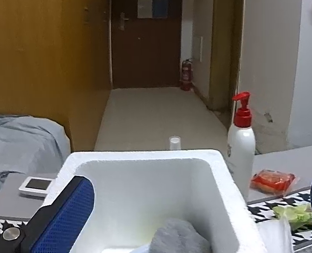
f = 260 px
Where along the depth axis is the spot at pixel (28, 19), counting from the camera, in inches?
46.1
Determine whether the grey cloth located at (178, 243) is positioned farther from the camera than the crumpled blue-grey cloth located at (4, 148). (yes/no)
No.
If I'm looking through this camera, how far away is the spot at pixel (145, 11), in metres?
3.518
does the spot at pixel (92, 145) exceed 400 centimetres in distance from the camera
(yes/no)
No.
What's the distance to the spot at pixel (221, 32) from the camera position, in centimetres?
265.3
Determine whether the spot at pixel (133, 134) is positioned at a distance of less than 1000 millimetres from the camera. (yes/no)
No.
